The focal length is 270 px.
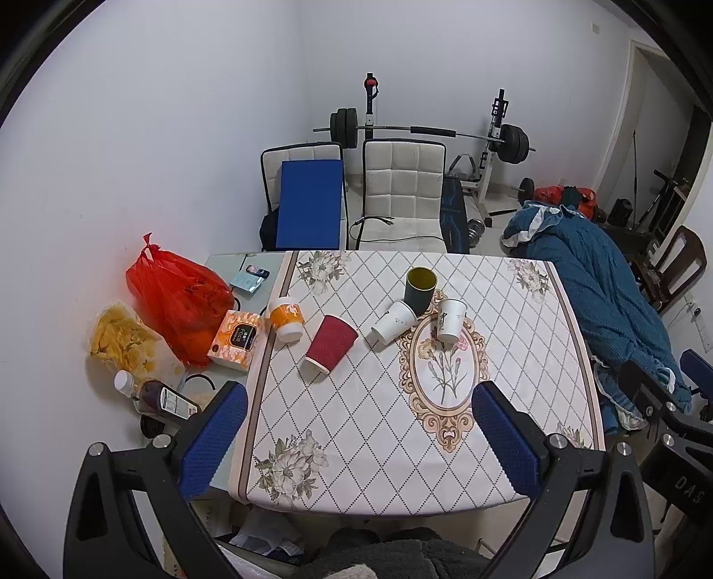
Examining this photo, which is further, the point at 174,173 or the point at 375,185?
the point at 375,185

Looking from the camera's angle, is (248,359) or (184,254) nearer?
(248,359)

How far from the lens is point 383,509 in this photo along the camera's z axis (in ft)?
1.386

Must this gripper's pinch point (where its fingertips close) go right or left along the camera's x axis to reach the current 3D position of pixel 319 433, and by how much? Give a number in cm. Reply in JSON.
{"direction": "left", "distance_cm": 8.5}

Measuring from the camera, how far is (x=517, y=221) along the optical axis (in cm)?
171.1

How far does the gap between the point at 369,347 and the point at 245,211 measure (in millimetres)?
888

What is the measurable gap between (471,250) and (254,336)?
5.756ft

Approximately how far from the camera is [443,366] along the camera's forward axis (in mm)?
614

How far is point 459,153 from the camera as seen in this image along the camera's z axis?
219.0cm

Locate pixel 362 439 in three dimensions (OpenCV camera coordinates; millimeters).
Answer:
(6, 288, 518)

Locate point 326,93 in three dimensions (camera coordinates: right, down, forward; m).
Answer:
(-0.277, -1.742, 1.797)

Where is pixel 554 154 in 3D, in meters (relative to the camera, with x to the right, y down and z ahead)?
(1.989, -1.495, 1.955)

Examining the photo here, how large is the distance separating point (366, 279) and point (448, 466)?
0.533m

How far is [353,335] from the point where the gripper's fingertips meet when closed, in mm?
479

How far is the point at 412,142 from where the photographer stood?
1168 millimetres

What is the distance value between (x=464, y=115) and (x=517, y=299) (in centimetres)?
202.8

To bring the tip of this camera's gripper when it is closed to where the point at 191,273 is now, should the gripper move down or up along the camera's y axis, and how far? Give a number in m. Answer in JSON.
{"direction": "up", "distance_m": 0.103}

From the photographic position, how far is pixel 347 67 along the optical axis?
1.594m

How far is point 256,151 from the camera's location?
3.681 feet

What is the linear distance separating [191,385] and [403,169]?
51.12 inches

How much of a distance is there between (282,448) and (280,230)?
101.8cm

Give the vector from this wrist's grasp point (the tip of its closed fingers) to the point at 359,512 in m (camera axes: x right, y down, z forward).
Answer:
(0.000, 0.383, 0.289)

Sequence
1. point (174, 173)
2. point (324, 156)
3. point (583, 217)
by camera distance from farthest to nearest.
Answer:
point (583, 217), point (324, 156), point (174, 173)

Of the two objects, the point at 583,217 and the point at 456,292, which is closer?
the point at 456,292

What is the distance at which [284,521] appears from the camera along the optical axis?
88.1 cm

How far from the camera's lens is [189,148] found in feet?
2.082

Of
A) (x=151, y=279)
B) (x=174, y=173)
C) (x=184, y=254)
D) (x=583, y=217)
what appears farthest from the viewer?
(x=583, y=217)
